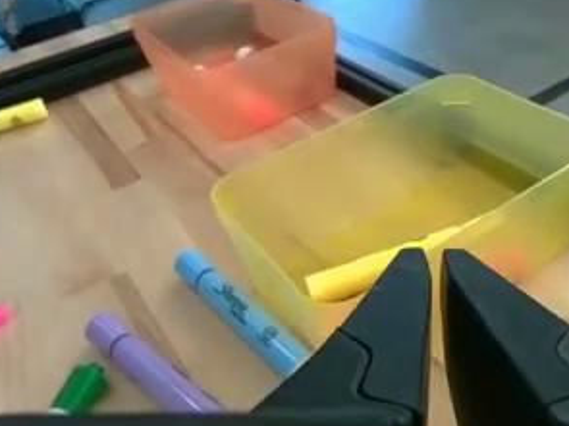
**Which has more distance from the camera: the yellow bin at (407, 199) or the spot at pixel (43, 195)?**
The spot at pixel (43, 195)

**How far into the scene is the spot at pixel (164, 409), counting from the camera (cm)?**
32.0 centimeters

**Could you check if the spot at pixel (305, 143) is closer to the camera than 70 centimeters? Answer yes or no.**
Yes

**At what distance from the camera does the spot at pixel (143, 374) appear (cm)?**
32.4 centimeters

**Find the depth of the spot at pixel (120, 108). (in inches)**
23.7 inches

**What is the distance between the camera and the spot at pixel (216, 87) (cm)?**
48.5 centimeters

